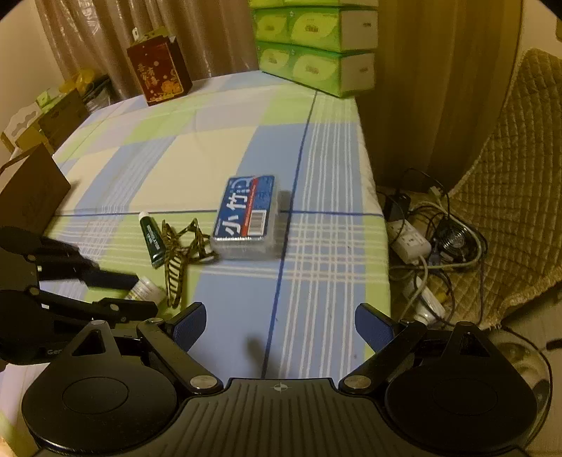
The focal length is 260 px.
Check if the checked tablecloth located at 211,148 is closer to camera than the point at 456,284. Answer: Yes
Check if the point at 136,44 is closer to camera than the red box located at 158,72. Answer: Yes
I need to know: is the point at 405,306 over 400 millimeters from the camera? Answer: Yes
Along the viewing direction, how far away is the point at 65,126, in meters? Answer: 1.008
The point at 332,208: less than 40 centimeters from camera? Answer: Yes
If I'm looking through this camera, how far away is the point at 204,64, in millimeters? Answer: 1322
